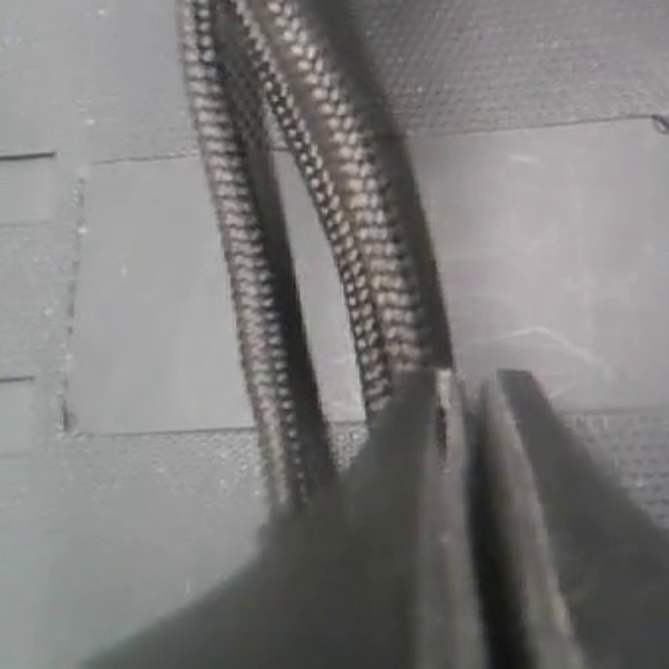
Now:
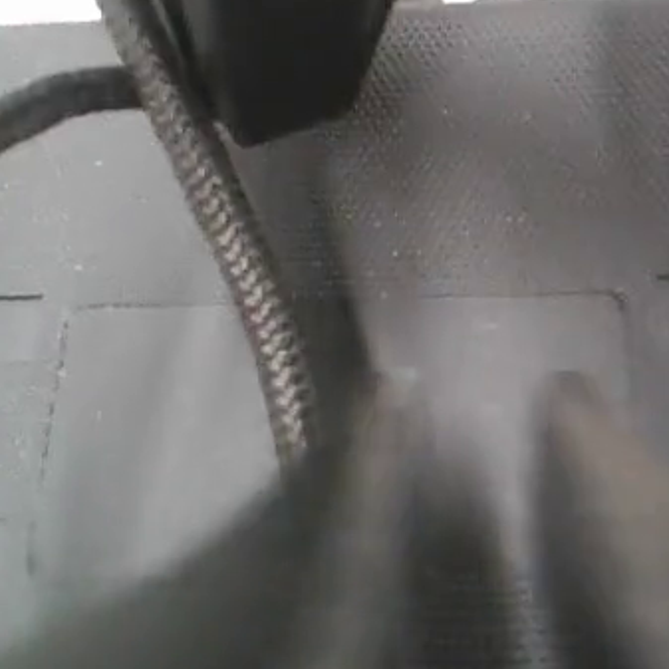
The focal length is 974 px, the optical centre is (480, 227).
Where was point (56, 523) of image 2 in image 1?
[90, 380]
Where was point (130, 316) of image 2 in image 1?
[147, 169]
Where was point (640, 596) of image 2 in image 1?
on the gripper
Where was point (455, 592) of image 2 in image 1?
moved
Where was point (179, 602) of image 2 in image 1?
on the gripper
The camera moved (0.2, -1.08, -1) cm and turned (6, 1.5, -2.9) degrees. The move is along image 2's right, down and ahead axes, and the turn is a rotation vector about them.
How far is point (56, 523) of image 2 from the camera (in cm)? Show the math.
Same point in image 1: (90, 380)
Lens distortion: small
With the camera's turn undone = (90, 380) rotated by (-6, -1.5, 2.9) degrees = (41, 467)
Disparity in y = 467 - 523 = -56 px
Pixels from centre = 467 - 227 = 240 px
Depth = (focal length · move down - pixels from centre · move ahead) / disparity = (974 · (-1.08) - 240 · (-1)) / (-56) = (-1051.92 - (-240)) / (-56) = -811.92 / (-56) = 14.5 cm
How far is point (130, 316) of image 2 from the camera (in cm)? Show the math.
Same point in image 1: (147, 169)
Lens distortion: small
With the camera's turn undone = (147, 169) rotated by (-6, -1.5, 2.9) degrees = (120, 253)
Disparity in y = 253 - 316 = -63 px
Pixels from centre = 253 - 227 = 26 px
Depth = (focal length · move down - pixels from centre · move ahead) / disparity = (974 · (-1.08) - 26 · (-1)) / (-63) = (-1051.92 - (-26)) / (-63) = -1025.92 / (-63) = 16.3 cm
